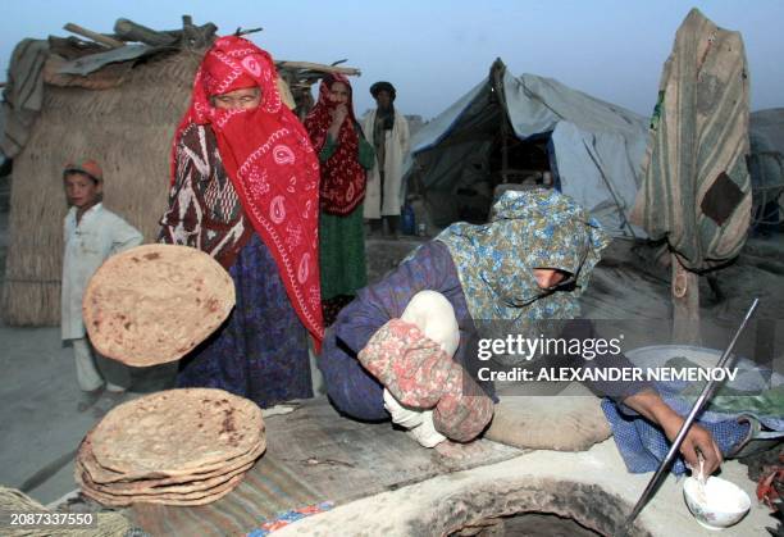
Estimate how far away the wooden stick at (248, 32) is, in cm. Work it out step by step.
Edges: (234, 32), (260, 31)
Real size ≈ 15.9 cm
Size in pixels = sqrt((260 - 234)^2 + (32 - 31)^2) = 26 px
Focal length ≈ 620 px
Depth = focal length * real size / size in pixels = 620 * 15.9 / 26 = 379.2 cm
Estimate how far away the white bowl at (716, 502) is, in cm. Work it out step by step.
Edges: (684, 501), (751, 501)
Real size ≈ 16.6 cm
Size in pixels = 751 - 684 = 67 px
Depth = focal length * real size / size in pixels = 620 * 16.6 / 67 = 153.6 cm
